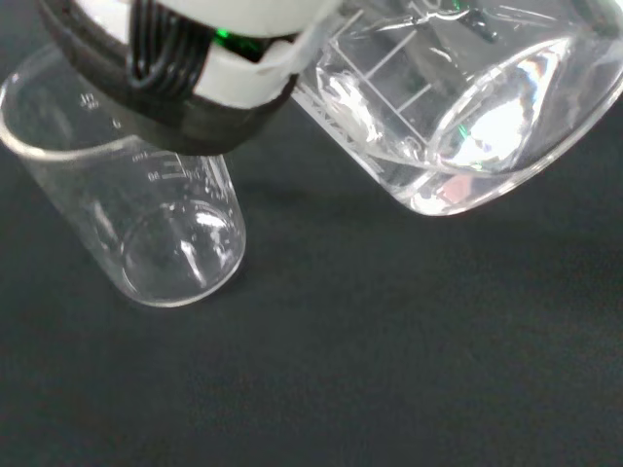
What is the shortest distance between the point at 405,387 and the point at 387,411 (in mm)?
12

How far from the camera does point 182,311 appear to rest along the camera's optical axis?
0.258m

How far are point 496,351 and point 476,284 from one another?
31 mm

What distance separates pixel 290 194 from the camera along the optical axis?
0.955 feet

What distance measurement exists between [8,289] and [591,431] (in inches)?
9.83

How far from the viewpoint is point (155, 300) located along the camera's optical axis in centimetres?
26.0

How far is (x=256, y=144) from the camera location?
312mm

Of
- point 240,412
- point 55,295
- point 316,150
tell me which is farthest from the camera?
point 316,150

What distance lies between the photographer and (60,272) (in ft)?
0.906

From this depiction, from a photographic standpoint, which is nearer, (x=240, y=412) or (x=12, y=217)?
(x=240, y=412)

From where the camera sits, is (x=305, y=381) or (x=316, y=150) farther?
(x=316, y=150)

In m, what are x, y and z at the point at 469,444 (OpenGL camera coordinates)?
(0.056, -0.076, -0.216)

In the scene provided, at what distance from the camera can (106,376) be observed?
24.4 cm

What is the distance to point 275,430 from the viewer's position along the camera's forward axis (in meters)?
0.225

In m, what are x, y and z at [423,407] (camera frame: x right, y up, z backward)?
(0.041, -0.065, -0.225)

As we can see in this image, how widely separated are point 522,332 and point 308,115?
0.159m

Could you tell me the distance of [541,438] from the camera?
21.5cm

